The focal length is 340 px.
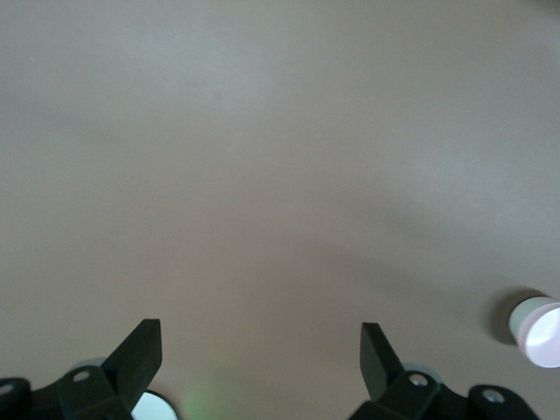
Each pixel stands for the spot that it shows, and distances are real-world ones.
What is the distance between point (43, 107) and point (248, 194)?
376 mm

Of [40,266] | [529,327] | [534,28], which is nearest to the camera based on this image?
[534,28]

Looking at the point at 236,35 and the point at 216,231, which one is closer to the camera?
the point at 236,35

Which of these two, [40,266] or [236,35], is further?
[40,266]

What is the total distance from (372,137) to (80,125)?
0.49m

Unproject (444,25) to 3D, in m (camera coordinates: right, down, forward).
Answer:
(0.251, -0.292, 0.522)

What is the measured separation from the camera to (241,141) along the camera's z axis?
57.0 cm

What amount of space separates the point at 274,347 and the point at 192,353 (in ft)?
0.53

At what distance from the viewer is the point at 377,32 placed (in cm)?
52.7

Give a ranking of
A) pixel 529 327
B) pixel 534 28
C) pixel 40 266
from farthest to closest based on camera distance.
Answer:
pixel 40 266, pixel 529 327, pixel 534 28

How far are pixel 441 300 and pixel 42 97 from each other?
78.3 centimetres

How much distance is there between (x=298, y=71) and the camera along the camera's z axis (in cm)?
54.3

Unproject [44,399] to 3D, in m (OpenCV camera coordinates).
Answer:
(-0.073, 0.057, 0.103)

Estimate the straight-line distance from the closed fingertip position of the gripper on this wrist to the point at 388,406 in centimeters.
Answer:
8.1

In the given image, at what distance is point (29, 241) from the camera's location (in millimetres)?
621

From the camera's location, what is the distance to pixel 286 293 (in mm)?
628

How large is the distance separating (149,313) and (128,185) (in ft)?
0.81

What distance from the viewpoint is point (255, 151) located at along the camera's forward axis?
0.57 meters

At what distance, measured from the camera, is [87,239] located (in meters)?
0.62

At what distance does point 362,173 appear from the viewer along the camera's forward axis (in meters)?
0.58

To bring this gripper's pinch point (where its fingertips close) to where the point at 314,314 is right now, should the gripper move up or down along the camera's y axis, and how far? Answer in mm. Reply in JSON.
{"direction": "down", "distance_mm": 127}

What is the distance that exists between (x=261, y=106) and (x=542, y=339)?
60.8 centimetres

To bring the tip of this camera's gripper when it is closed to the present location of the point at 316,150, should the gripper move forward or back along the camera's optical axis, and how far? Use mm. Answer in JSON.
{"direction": "forward", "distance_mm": 405}

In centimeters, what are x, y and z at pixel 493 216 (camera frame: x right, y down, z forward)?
(36.8, 0.5, 58.6)

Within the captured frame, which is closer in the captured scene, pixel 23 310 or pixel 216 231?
pixel 216 231

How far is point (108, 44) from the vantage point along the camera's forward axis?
0.54m

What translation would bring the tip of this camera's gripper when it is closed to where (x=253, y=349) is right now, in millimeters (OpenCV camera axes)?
(-47, 201, 492)
